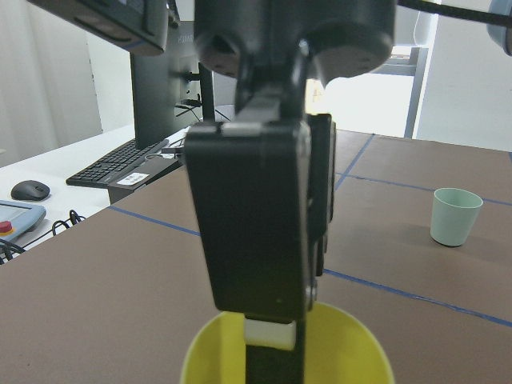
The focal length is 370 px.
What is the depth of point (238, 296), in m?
0.13
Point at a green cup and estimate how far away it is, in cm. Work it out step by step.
Position in the image: (456, 207)
Endpoints: (443, 244), (461, 190)
Span in the image = √((461 − 443)² + (244 − 190)²) = 57 px
True span ≈ 10.4 cm
Distance = focal length × true span / span in the image = 370 × 10.4 / 57 = 67.5 cm
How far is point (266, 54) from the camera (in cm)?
13.2
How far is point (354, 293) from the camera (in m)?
0.55
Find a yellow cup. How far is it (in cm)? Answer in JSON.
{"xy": [344, 352], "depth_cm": 15.8}
